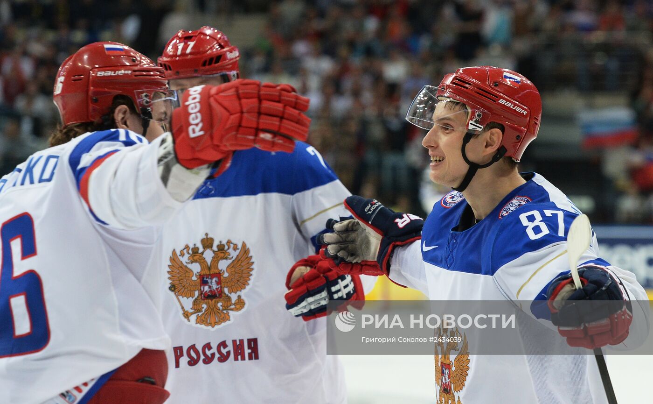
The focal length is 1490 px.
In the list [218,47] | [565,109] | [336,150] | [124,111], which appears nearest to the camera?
[124,111]

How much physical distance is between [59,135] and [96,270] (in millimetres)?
741

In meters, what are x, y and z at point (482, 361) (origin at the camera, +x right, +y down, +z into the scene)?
(0.49, 0.50, 4.69)

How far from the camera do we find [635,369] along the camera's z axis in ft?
35.5

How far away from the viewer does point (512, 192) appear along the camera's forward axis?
4844 millimetres

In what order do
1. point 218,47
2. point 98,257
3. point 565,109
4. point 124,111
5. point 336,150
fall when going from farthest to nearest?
point 565,109, point 336,150, point 218,47, point 124,111, point 98,257

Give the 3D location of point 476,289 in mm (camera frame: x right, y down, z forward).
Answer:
(471, 274, 4684)

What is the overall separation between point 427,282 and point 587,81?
16.9 m

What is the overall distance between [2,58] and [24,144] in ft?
14.7

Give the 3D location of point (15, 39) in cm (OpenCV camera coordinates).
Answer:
(-515, -268, 2466)

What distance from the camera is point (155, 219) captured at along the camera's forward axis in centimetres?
388

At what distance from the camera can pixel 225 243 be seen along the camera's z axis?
18.9 ft

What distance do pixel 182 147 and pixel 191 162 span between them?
6 cm

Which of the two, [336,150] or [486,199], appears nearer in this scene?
[486,199]

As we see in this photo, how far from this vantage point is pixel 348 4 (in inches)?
1016

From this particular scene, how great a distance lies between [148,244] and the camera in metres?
4.52

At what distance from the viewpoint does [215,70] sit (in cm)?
609

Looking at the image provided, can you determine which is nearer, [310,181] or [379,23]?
[310,181]

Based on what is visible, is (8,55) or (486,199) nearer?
(486,199)

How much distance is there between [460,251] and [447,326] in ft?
0.94

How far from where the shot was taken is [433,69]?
2186cm

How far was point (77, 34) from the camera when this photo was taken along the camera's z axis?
84.5 feet

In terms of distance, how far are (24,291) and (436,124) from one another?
5.54 ft
